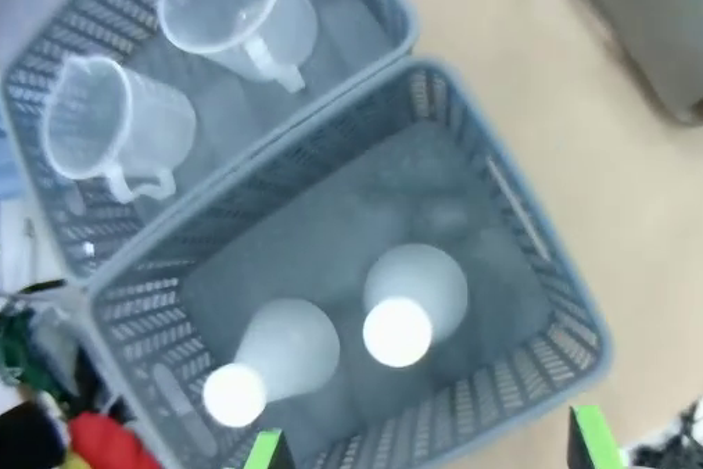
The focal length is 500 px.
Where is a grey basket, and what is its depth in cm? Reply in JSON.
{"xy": [404, 150], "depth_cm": 40.0}
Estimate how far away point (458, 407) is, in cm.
36.3
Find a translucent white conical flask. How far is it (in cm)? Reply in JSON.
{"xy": [287, 353], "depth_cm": 35.5}
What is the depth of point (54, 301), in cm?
140.5
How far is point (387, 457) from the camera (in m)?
0.348
